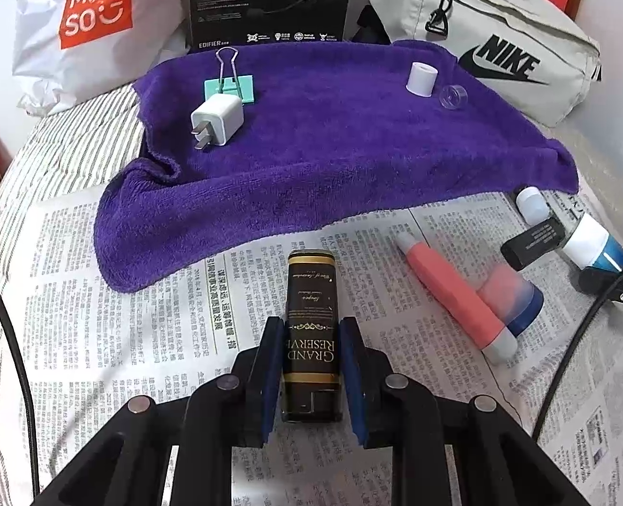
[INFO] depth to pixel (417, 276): 148 mm
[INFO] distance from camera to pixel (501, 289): 129 mm
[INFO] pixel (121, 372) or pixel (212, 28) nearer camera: Pixel (121, 372)
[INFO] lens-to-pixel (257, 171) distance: 128 mm
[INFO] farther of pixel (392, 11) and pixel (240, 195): Pixel (392, 11)
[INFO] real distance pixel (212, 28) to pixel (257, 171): 313 mm
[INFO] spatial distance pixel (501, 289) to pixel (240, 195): 137 mm
